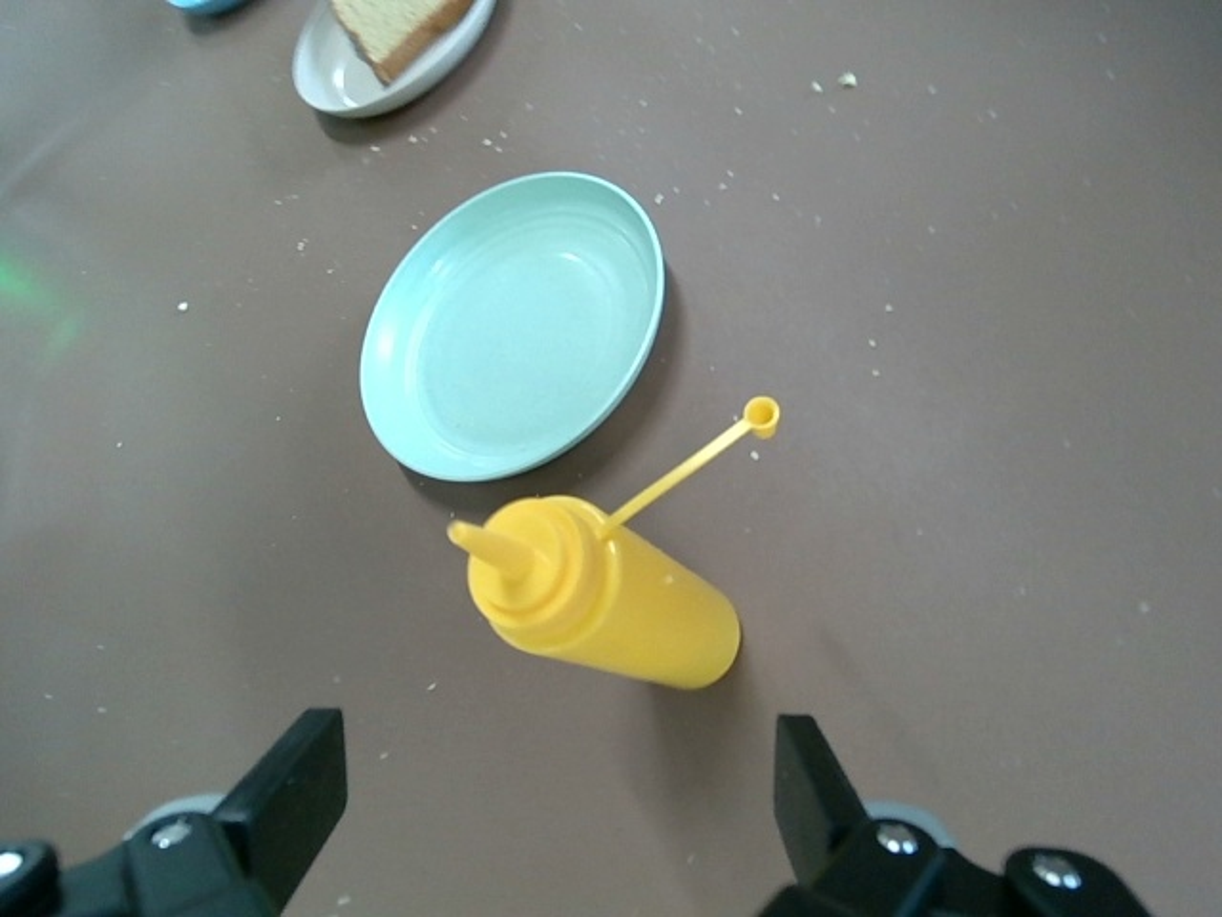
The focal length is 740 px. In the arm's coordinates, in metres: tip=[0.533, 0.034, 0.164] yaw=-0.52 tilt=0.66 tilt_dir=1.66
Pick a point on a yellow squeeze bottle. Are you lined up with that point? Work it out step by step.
Yellow squeeze bottle: at (575, 591)
Where the gripper would land if it went straight down: (752, 750)
Offset right in the image: about -0.008 m
Offset up in the image: about 0.037 m
Image right, in the arm's axes = (cos(yaw), sin(yaw)) = (cos(-0.52), sin(-0.52)) = (0.868, -0.497)
Image up, in the arm's axes = (-sin(yaw), cos(yaw)) = (0.497, 0.868)
Move = offset right * image right + offset up * image up = -0.008 * (0.868, -0.497) + 0.037 * (0.497, 0.868) = (0.011, 0.036) m
New position = tip + move = (0.533, 0.034) + (0.011, 0.036) = (0.544, 0.070) m
Distance to move = sqrt(0.011^2 + 0.036^2) = 0.038 m
Lined up (within 0.02 m)? 0.038 >= 0.02, so no
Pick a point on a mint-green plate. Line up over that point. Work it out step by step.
Mint-green plate: at (510, 333)
Where the gripper would land if it went straight down: (752, 750)
Offset right in the image: about -0.123 m
Offset up in the image: about 0.236 m
Image right, in the arm's axes = (cos(yaw), sin(yaw)) = (cos(-0.52), sin(-0.52)) = (0.868, -0.497)
Image up, in the arm's axes = (-sin(yaw), cos(yaw)) = (0.497, 0.868)
Move = offset right * image right + offset up * image up = -0.123 * (0.868, -0.497) + 0.236 * (0.497, 0.868) = (0.011, 0.266) m
New position = tip + move = (0.533, 0.034) + (0.011, 0.266) = (0.544, 0.300) m
Distance to move = sqrt(0.011^2 + 0.266^2) = 0.266 m
Lined up already (within 0.02 m)? 0.266 >= 0.02, so no
